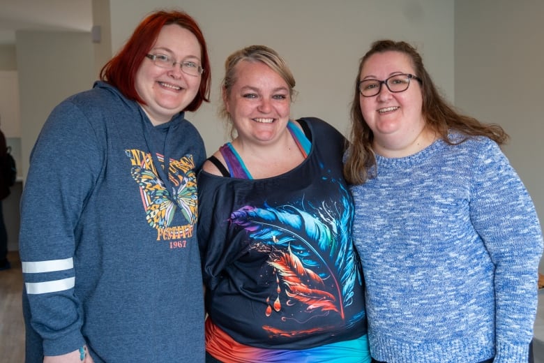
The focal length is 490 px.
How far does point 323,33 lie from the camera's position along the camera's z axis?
3.97 m

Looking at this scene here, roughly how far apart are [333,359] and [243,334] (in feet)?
0.94

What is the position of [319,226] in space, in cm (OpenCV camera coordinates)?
(15, 14, 152)

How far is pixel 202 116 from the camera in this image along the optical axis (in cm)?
374

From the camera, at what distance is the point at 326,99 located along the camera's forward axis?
4055mm

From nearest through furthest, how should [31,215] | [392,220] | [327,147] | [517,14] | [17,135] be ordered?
[31,215], [392,220], [327,147], [517,14], [17,135]

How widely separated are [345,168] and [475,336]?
0.61m

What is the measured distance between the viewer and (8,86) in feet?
24.1

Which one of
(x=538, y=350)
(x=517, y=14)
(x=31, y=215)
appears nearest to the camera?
(x=31, y=215)

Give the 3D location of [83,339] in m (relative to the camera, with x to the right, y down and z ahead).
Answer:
(-0.48, 0.40, 1.25)

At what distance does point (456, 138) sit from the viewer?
1395 millimetres

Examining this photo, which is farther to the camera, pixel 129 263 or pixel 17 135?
pixel 17 135

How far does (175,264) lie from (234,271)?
0.83 ft

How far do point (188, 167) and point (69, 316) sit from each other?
22.2 inches

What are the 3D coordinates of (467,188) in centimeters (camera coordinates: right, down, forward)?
(52, 2, 131)

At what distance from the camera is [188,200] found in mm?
1488

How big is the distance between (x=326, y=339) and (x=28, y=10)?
5247 mm

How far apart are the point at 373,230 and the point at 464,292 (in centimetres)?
30

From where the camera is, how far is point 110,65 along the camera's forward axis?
146cm

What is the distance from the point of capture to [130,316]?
50.6 inches

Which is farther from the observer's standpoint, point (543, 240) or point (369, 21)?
point (369, 21)

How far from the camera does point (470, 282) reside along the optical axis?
4.41ft
